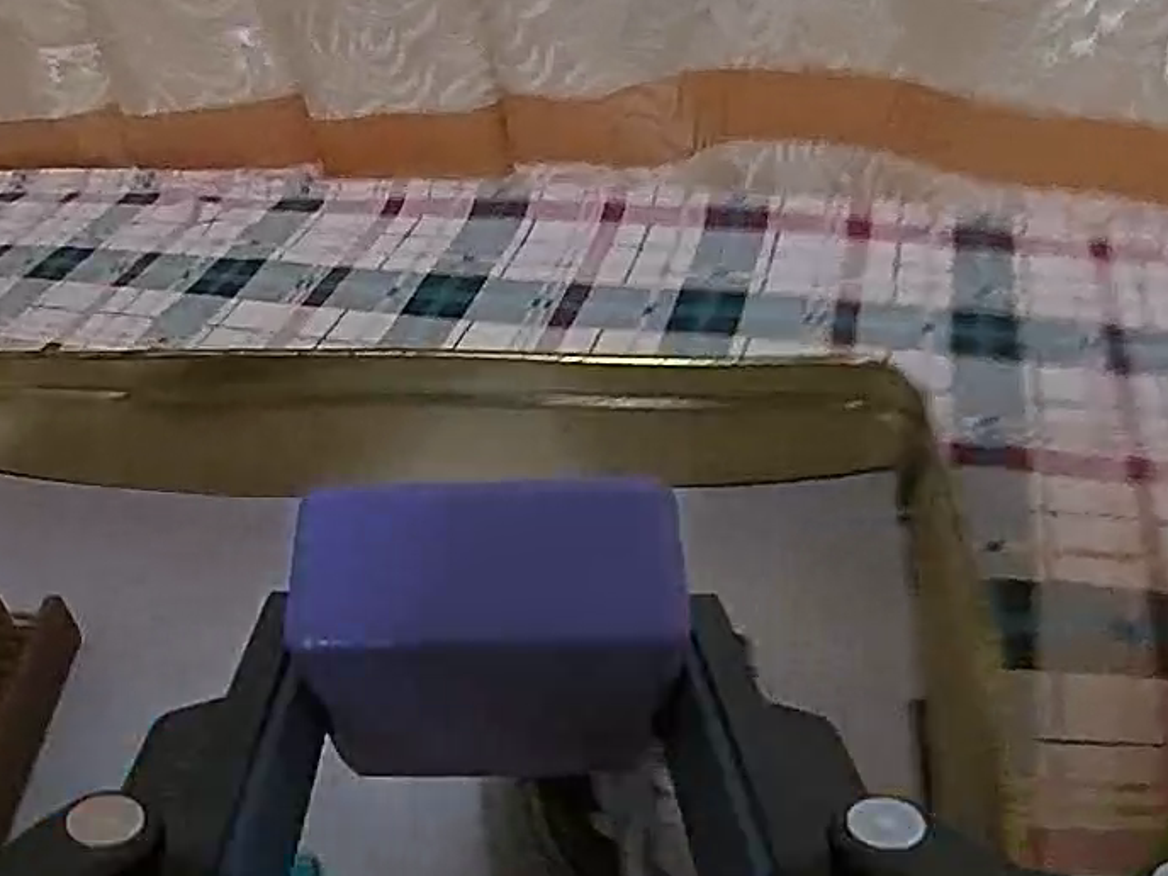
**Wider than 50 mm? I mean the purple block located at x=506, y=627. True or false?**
False.

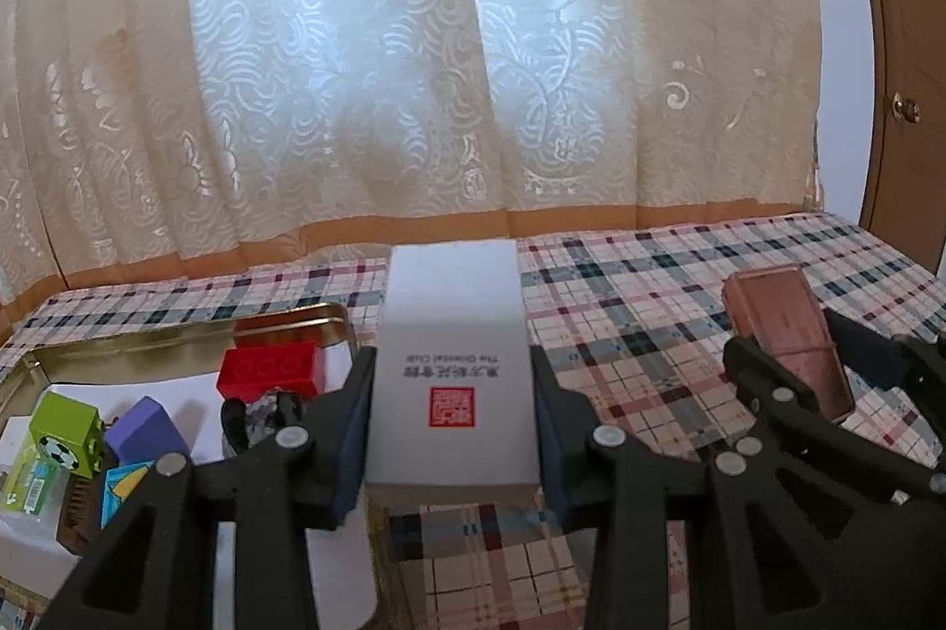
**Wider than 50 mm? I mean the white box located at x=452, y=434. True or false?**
False.

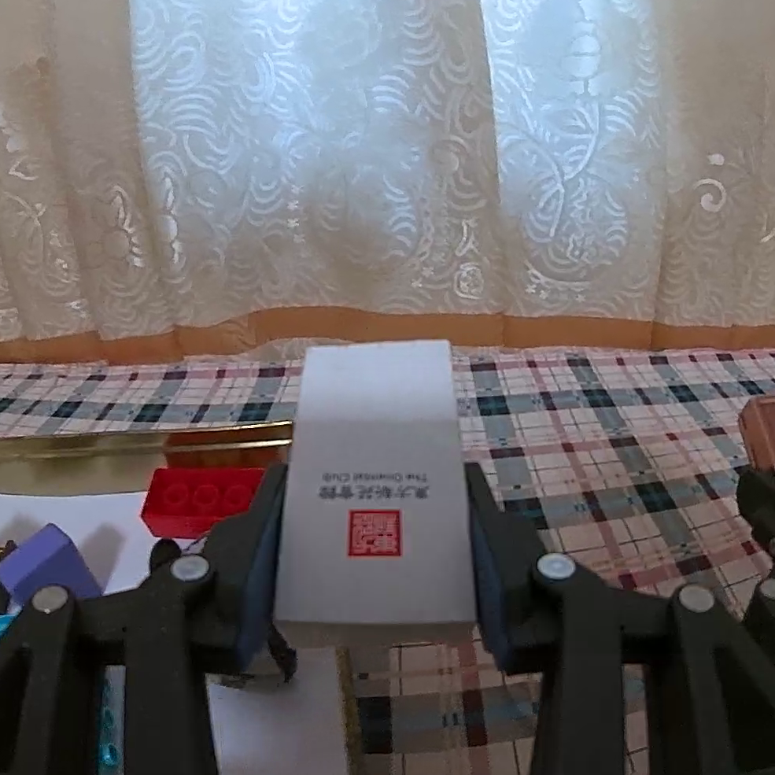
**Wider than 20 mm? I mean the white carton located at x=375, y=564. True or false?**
True.

